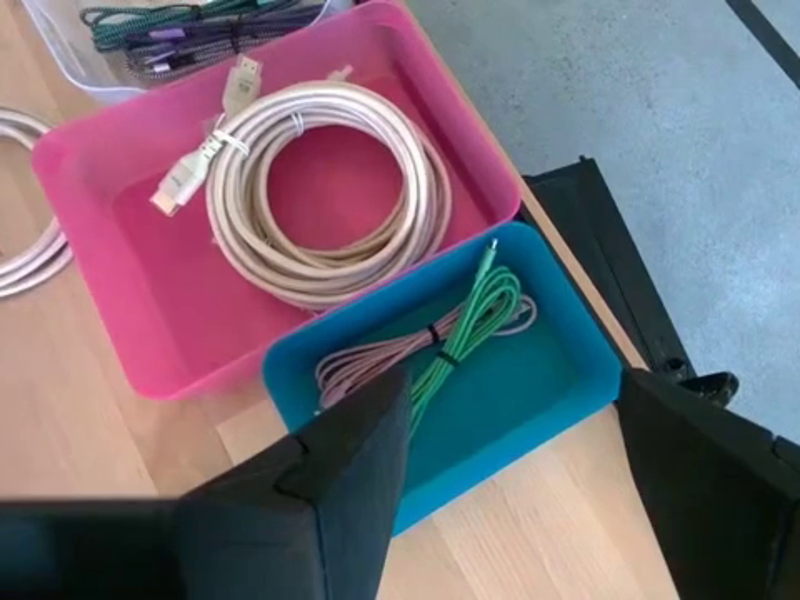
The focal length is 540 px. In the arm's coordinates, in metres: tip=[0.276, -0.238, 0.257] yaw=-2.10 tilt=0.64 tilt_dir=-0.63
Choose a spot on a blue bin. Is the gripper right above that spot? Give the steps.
Blue bin: pixel (535, 380)
Going straight down, the gripper lands at: (454, 436)
Gap right in the picture ≈ 0.056 m
Gap up in the picture ≈ 0.039 m
Picture right, in the arm's axes = (cos(yaw), sin(yaw)) = (cos(-2.10), sin(-2.10)) = (-0.505, -0.863)
Picture up, in the arm's axes = (-sin(yaw), cos(yaw)) = (0.863, -0.505)
Move = gap right × picture right + gap up × picture up = 0.056 × (-0.505, -0.863) + 0.039 × (0.863, -0.505) = (0.005, -0.068) m
Target = tip + move = (0.276, -0.238) + (0.005, -0.068) = (0.281, -0.306) m
Length of the move = √(0.005² + (-0.068)²) = 0.068 m
Lined up (within 0.02 m)? 0.068 ≥ 0.02, so no
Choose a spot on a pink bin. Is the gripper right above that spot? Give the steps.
Pink bin: pixel (195, 324)
Going straight down, the gripper lands at: (454, 436)
Gap right in the picture ≈ -0.180 m
Gap up in the picture ≈ 0.074 m
Picture right, in the arm's axes = (cos(yaw), sin(yaw)) = (cos(-2.10), sin(-2.10)) = (-0.505, -0.863)
Picture up, in the arm's axes = (-sin(yaw), cos(yaw)) = (0.863, -0.505)
Move = gap right × picture right + gap up × picture up = -0.180 × (-0.505, -0.863) + 0.074 × (0.863, -0.505) = (0.155, 0.118) m
Target = tip + move = (0.276, -0.238) + (0.155, 0.118) = (0.431, -0.120) m
Length of the move = √(0.155² + 0.118²) = 0.195 m
Lined up (within 0.02 m)? 0.195 ≥ 0.02, so no
